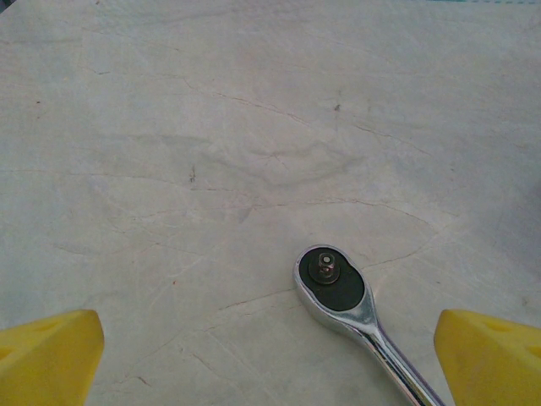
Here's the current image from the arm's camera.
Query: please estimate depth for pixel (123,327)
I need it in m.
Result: 0.142
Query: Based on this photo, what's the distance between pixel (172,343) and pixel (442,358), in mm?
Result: 101
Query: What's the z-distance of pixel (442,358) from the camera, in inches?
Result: 3.6
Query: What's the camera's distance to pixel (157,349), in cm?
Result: 13.7
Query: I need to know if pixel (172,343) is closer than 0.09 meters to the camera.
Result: No
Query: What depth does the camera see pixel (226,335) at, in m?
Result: 0.141
